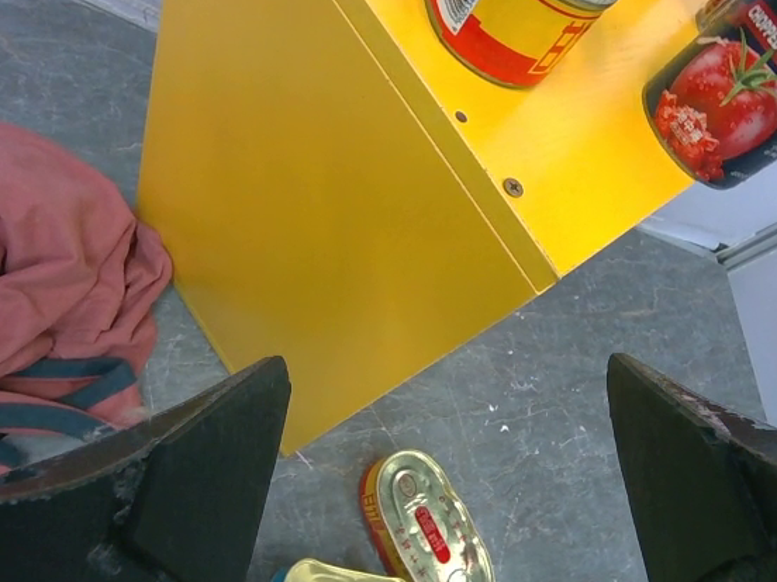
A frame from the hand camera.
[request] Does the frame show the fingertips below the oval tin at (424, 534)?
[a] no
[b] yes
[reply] a
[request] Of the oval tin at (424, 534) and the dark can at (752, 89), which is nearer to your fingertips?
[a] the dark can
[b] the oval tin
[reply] a
